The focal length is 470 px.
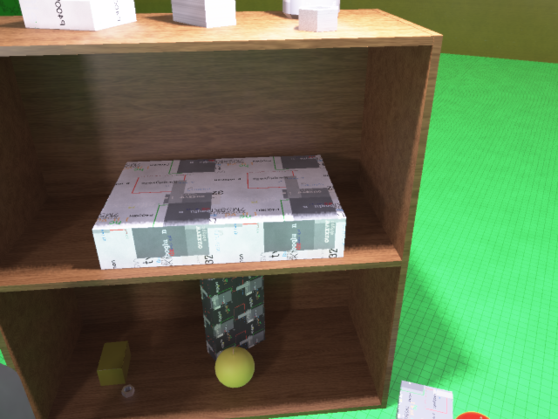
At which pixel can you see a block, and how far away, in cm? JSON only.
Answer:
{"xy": [114, 363], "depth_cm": 72.1}

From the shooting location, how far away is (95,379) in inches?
29.01

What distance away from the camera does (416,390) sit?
24.92 inches

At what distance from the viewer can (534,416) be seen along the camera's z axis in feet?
2.238

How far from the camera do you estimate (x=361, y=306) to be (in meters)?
0.779

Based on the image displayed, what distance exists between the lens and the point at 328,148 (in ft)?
2.388

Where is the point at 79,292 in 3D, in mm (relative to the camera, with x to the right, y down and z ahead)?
(-342, 143, 812)

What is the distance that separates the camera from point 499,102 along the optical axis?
2.054 meters

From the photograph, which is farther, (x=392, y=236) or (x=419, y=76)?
(x=392, y=236)

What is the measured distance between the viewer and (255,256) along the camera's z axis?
564 millimetres

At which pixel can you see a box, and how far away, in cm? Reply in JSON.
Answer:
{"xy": [233, 312], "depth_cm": 73.5}

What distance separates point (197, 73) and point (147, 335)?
1.485 ft

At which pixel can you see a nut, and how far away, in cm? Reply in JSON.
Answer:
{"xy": [318, 18], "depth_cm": 46.1}

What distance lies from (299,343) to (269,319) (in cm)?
7.8

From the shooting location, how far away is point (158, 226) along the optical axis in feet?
1.753

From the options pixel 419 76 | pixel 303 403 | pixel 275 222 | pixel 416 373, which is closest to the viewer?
pixel 419 76

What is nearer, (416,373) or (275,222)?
(275,222)

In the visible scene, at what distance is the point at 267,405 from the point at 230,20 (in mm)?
524

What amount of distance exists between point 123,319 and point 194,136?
14.74 inches

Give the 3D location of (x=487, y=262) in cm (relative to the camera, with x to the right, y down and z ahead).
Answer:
(44.9, 11.3, 101.7)
